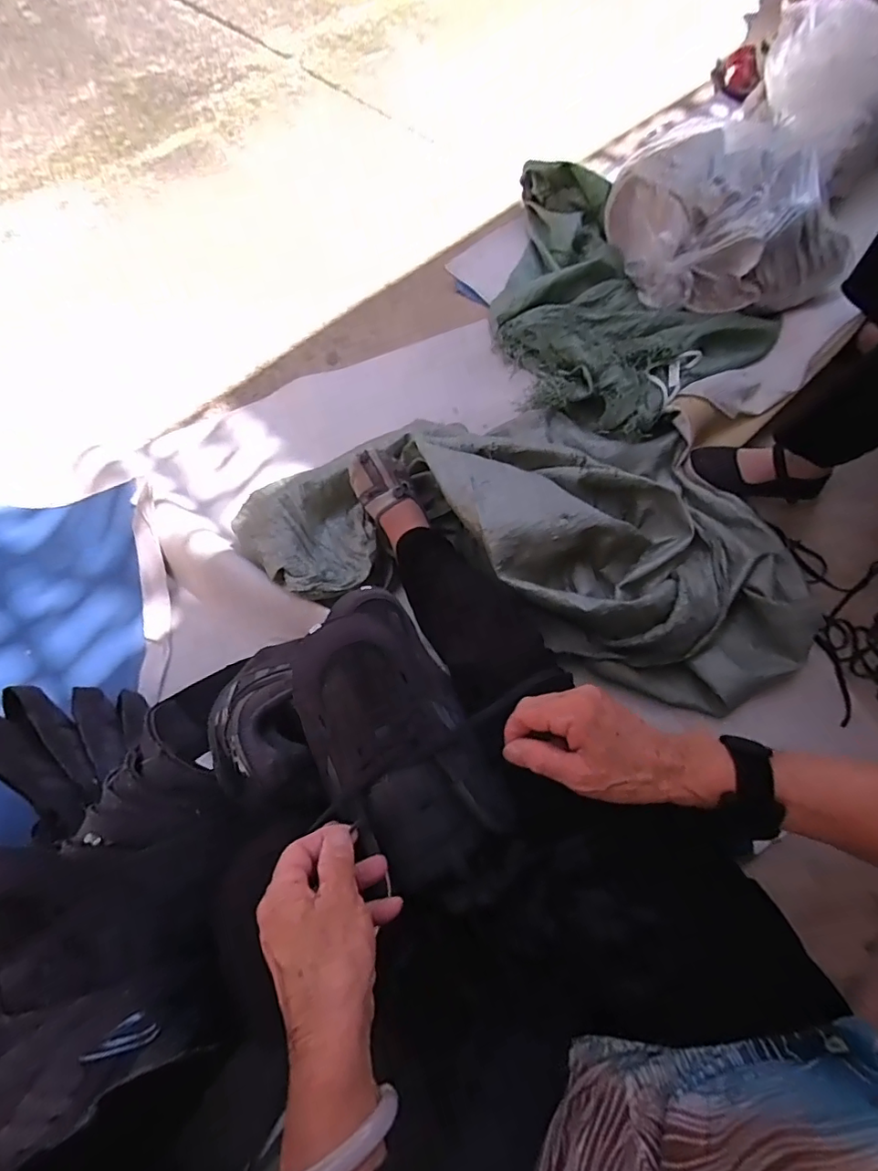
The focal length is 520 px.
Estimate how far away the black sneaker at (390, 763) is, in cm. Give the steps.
Edge pixels: (334, 603), (478, 873)
Actual span across the view: about 24.0 cm
Apparent span = sqrt((478 - 334)^2 + (873 - 603)^2) = 306 px
Distance = focal length * actual span / apparent span = 520 * 24.0 / 306 = 40.8 cm
